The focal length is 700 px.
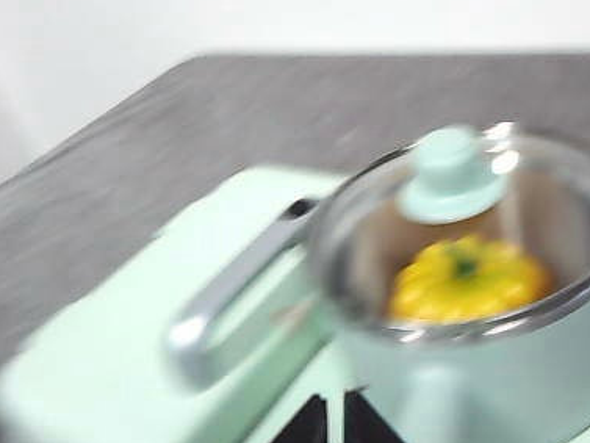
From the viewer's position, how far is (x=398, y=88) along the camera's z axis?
0.81m

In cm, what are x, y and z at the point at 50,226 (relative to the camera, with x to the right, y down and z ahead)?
(-26.6, 0.6, 78.9)

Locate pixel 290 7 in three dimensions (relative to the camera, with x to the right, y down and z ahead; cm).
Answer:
(-0.6, -28.9, 96.8)

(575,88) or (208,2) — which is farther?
(208,2)

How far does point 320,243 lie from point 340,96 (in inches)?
20.18

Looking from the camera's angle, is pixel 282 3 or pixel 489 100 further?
pixel 282 3

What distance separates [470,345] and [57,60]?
126.0 centimetres

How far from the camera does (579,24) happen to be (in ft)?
2.44

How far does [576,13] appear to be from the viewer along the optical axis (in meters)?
0.74

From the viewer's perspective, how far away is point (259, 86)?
3.097ft

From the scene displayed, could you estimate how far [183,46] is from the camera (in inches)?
44.94

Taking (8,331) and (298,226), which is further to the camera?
(8,331)

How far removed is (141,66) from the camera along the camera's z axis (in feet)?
4.05

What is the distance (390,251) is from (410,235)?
1.5 cm

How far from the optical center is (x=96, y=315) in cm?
46.5

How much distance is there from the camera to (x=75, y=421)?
38.8 cm

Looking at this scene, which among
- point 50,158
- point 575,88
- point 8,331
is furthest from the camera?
point 50,158

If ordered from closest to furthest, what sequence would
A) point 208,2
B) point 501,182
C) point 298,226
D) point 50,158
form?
point 501,182 < point 298,226 < point 50,158 < point 208,2

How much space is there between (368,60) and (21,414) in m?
0.64

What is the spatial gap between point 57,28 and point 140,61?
0.20 meters

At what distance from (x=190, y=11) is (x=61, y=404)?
802 mm

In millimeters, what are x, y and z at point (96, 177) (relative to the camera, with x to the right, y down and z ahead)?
(-236, -52, 860)

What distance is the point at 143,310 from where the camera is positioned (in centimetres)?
45.1
